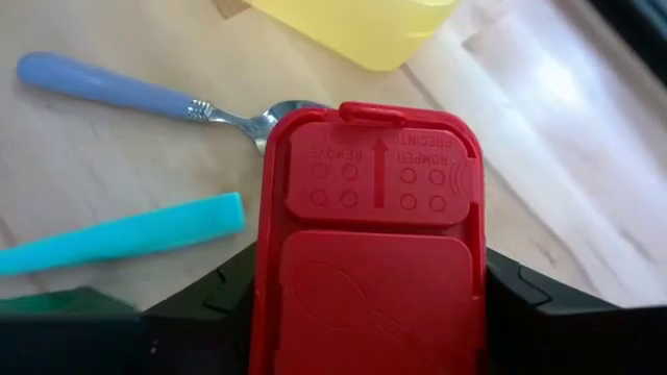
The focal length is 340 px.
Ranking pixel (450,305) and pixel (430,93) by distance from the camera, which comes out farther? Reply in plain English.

Pixel (430,93) is the more distant one.

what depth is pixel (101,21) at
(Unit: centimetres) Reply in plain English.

It's about 17.9cm away.

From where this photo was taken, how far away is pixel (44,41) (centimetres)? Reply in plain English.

Depth: 17.3cm.

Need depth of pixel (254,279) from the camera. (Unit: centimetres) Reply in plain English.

I'd say 7.1cm.

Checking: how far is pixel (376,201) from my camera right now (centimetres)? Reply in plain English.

About 7.2cm.

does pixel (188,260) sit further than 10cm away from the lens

yes

